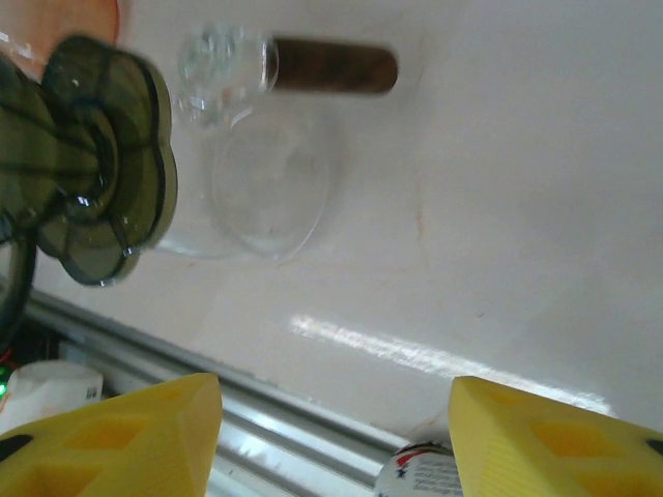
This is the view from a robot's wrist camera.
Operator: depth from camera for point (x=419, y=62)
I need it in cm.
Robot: 20.7 centimetres
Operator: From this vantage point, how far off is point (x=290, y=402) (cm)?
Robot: 26.1 centimetres
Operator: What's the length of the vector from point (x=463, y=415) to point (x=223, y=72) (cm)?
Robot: 12.6 centimetres
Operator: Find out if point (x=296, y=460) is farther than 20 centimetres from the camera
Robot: Yes
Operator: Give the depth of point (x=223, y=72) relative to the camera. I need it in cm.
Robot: 13.8 centimetres
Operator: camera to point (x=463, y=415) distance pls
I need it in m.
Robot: 0.084 metres
